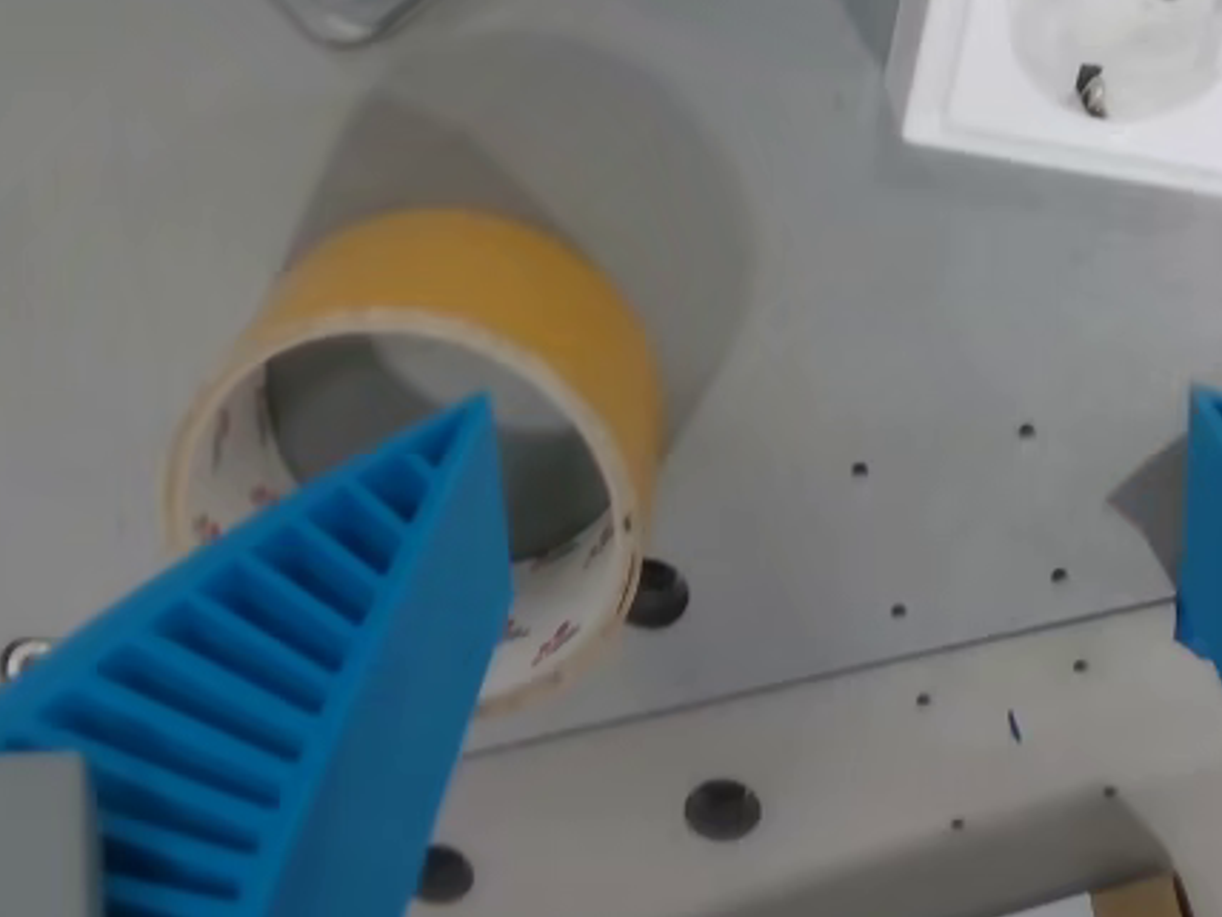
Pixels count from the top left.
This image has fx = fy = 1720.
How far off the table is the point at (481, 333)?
Around 5.1 cm.
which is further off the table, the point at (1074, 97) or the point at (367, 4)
The point at (1074, 97).
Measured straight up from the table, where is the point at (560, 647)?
Around 4.6 cm.
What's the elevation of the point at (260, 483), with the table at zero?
Around 1.7 cm.
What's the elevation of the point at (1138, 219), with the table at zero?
Around 0.0 cm.
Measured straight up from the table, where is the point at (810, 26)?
Around 0.0 cm.
